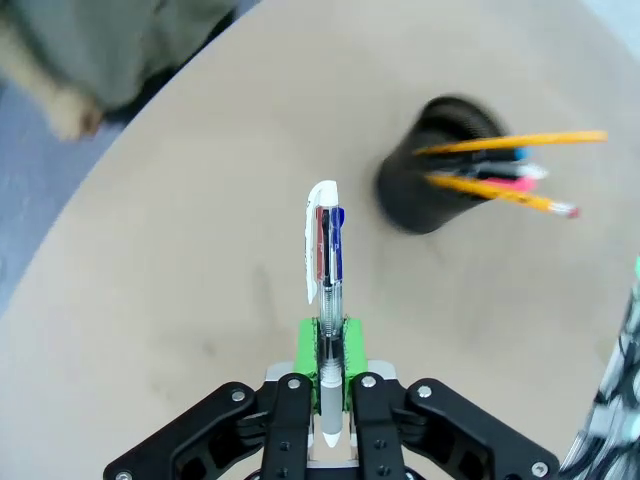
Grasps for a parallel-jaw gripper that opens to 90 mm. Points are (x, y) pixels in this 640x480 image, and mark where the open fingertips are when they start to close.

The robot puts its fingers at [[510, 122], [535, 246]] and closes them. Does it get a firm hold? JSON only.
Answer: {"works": true}

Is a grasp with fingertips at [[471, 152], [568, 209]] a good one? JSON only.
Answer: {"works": false, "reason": "slips"}

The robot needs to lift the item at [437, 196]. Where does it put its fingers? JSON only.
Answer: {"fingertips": [[499, 231], [517, 134]]}

